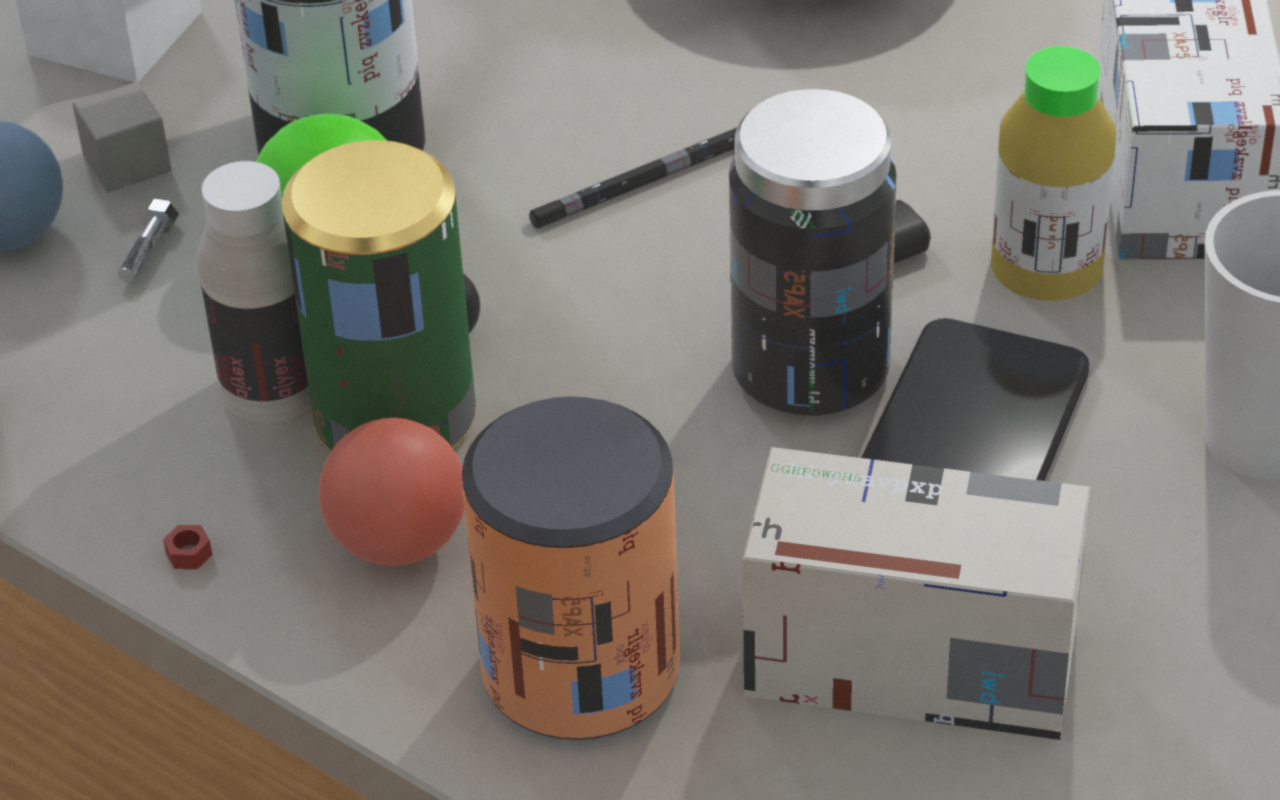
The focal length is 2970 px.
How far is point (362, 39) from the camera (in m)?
1.266
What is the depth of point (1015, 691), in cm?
106.6
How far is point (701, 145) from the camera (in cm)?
132.4
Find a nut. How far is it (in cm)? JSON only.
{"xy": [185, 539], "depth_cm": 116.3}
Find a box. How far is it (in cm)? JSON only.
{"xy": [913, 591], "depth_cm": 104.1}
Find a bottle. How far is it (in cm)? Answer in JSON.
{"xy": [1054, 179], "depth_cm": 120.9}
